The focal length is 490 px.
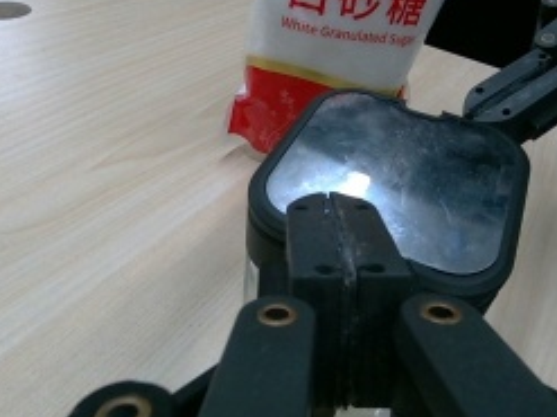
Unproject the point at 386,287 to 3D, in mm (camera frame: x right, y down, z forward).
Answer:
(17, 13, 78)

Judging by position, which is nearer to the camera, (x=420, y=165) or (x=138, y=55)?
(x=420, y=165)

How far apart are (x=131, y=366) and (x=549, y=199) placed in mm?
271

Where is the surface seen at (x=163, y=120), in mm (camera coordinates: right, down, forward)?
(-78, -60, 335)

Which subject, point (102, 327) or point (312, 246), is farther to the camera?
point (102, 327)

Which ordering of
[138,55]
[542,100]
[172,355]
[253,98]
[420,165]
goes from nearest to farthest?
[420,165] < [542,100] < [172,355] < [253,98] < [138,55]

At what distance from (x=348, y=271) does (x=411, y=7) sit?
0.675 feet

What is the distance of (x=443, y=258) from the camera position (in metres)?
0.114

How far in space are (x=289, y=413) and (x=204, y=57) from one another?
407 mm

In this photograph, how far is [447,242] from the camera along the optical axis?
0.404 feet

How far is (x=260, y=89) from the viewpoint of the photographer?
10.62 inches

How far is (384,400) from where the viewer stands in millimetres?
81

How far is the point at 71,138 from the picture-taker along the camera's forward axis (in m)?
0.307

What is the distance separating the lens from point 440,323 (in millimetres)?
69

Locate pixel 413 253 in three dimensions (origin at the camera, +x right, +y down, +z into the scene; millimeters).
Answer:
(32, 11, 116)

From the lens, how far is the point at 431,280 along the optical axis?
0.105 metres

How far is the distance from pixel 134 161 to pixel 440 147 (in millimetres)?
196

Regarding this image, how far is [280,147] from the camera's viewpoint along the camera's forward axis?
0.521 ft

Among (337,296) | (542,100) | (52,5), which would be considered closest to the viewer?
(337,296)

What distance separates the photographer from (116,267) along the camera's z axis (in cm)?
23.1

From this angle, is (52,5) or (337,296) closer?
(337,296)

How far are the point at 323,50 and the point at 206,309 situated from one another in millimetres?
141
